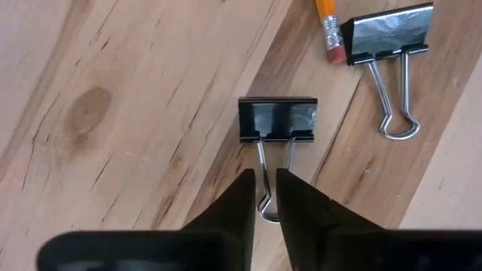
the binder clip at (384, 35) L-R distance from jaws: right 47 mm
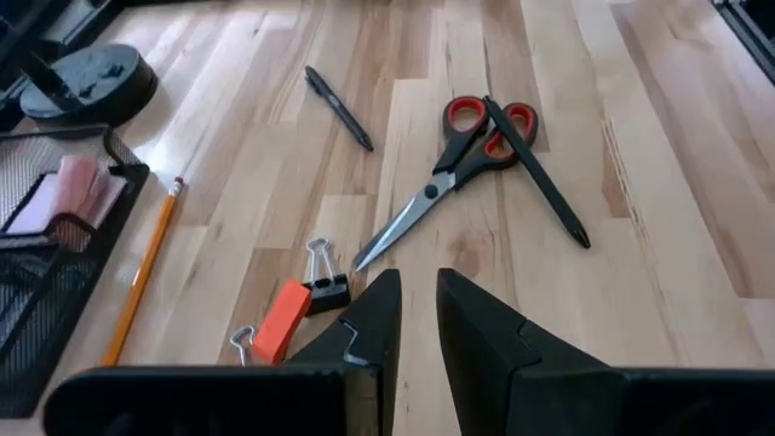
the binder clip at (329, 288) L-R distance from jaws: left 49 mm
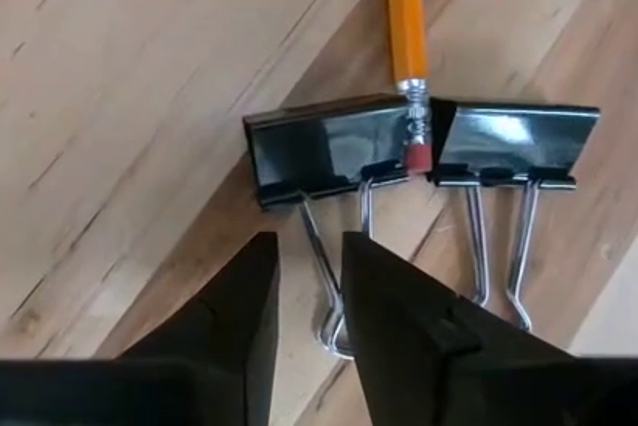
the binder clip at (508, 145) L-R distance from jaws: right 40 mm
